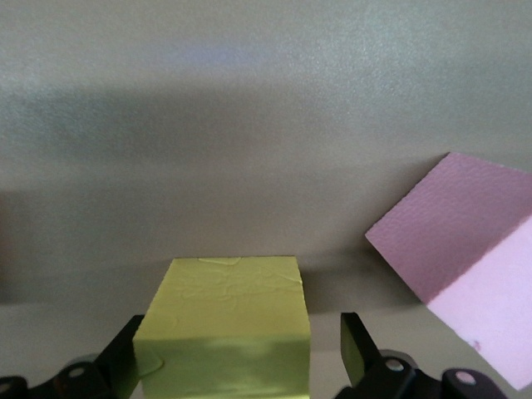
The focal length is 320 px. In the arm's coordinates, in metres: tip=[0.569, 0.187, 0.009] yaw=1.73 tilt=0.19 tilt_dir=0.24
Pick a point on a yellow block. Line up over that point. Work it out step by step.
Yellow block: pixel (224, 332)
Spot straight below the gripper: (247, 302)
Offset right in the image: about -0.005 m
Offset up in the image: about 0.028 m (measured in the arm's xy plane; from this camera angle, the point appears below the landing spot)
Image right, in the arm's axes = (cos(yaw), sin(yaw)) = (cos(1.73), sin(1.73)) = (-0.159, 0.987)
Image up, in the arm's axes = (-sin(yaw), cos(yaw)) = (-0.987, -0.159)
Move = offset right * image right + offset up * image up = -0.005 * (-0.159, 0.987) + 0.028 * (-0.987, -0.159) = (-0.027, -0.009) m
Target = tip + move = (0.569, 0.187) + (-0.027, -0.009) = (0.542, 0.178) m
Distance to move = sqrt((-0.027)^2 + (-0.009)^2) = 0.028 m
Already lined up (within 0.02 m)? 0.028 >= 0.02, so no
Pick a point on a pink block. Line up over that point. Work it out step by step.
Pink block: pixel (455, 238)
Spot straight below the gripper: (247, 302)
Offset right in the image: about 0.081 m
Offset up in the image: about 0.056 m
Image right, in the arm's axes = (cos(yaw), sin(yaw)) = (cos(1.73), sin(1.73)) = (-0.159, 0.987)
Image up, in the arm's axes = (-sin(yaw), cos(yaw)) = (-0.987, -0.159)
Move = offset right * image right + offset up * image up = 0.081 * (-0.159, 0.987) + 0.056 * (-0.987, -0.159) = (-0.068, 0.071) m
Target = tip + move = (0.569, 0.187) + (-0.068, 0.071) = (0.501, 0.258) m
Distance to move = sqrt((-0.068)^2 + 0.071^2) = 0.098 m
Already lined up (within 0.02 m)? 0.098 >= 0.02, so no
